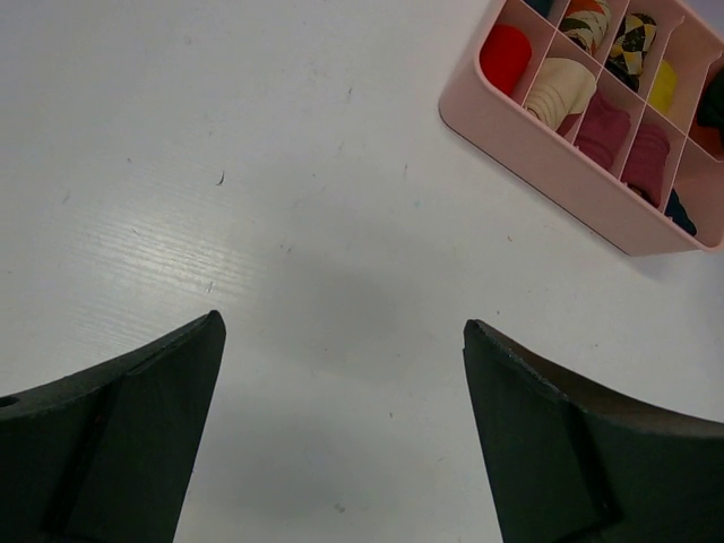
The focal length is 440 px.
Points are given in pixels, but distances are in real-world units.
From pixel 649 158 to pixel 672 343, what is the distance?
0.212 metres

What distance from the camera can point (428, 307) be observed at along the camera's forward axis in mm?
418

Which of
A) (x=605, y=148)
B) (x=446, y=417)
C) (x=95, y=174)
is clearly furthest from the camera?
(x=605, y=148)

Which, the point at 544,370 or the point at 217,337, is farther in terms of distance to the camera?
the point at 217,337

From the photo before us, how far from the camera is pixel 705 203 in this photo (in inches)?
18.67

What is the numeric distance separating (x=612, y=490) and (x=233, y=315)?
330 mm

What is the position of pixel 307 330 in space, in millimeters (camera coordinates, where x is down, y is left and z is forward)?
(47, 45, 381)

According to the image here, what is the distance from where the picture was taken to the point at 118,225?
346mm

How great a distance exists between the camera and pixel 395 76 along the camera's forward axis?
44.3 cm

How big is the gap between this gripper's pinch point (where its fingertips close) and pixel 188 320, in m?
0.242

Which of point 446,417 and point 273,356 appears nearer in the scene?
point 273,356

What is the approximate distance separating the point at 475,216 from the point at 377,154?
0.379 feet

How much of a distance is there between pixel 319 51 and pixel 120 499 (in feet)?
1.370

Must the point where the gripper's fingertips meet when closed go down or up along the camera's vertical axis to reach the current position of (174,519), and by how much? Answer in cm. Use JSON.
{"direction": "down", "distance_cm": 4.6}

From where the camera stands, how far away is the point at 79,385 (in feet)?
0.293

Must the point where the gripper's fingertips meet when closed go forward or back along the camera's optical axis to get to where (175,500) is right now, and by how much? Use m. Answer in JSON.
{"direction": "back", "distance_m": 0.033}

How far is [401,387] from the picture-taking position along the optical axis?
400 millimetres

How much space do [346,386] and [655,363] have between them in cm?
35.7

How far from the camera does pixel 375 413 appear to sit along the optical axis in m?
0.389

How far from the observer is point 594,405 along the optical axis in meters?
0.081

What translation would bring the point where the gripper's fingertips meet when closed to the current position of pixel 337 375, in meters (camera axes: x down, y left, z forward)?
(0.067, 0.014, 0.234)

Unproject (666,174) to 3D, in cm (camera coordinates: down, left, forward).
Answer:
(-10.2, -30.9, 45.3)

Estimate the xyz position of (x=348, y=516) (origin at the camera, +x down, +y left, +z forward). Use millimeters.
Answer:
(198, 10, 370)

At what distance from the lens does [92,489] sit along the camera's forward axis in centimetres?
8.0

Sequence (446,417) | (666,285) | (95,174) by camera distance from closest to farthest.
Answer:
(95,174)
(446,417)
(666,285)

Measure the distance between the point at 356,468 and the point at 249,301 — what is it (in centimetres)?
16.6
